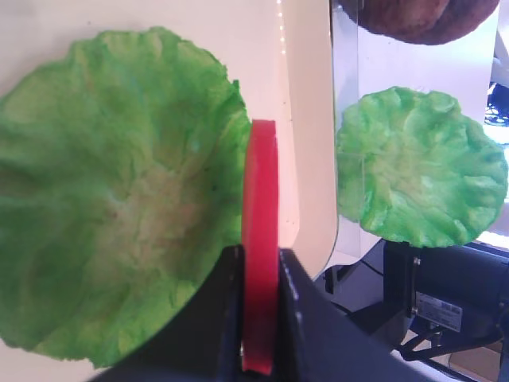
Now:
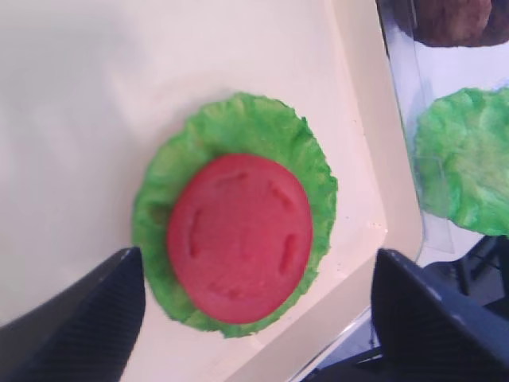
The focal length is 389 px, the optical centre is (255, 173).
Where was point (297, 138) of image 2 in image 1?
[224, 105]
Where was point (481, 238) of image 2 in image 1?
[377, 242]
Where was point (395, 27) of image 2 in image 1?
[339, 5]
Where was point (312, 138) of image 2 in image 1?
[242, 109]
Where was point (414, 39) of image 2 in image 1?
[358, 22]
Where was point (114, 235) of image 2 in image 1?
out of view
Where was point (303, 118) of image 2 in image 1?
[235, 81]
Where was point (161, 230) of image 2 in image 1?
[11, 206]
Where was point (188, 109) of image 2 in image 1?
[79, 34]
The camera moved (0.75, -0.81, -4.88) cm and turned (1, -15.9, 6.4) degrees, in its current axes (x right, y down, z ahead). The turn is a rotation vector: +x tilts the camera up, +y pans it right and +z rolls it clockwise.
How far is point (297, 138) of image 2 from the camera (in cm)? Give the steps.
Match in image 1: (224, 105)
Lens distortion: small
Without the rotation = (224, 105) rotated by (-1, 15.9, -6.4) degrees = (326, 109)
Disparity in x = 326 − 297 = 29 px
Pixels from centre = 326 − 255 = 71 px
Depth = (focal length × move right − pixels from centre × move ahead) ÷ disparity = (389 × 0.75 − 71 × (-4.88)) ÷ 29 = (291.75 − (-346.48)) ÷ 29 = 638.23 ÷ 29 = 22.0 cm
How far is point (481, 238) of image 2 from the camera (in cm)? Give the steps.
Match in image 1: (377, 242)
Lens distortion: small
Without the rotation = (377, 242) rotated by (-1, 15.9, -6.4) degrees = (520, 237)
Disparity in x = 520 − 481 = 39 px
Pixels from centre = 520 − 255 = 265 px
Depth = (focal length × move right − pixels from centre × move ahead) ÷ disparity = (389 × 0.75 − 265 × (-4.88)) ÷ 39 = (291.75 − (-1293.2)) ÷ 39 = 1584.95 ÷ 39 = 40.6 cm
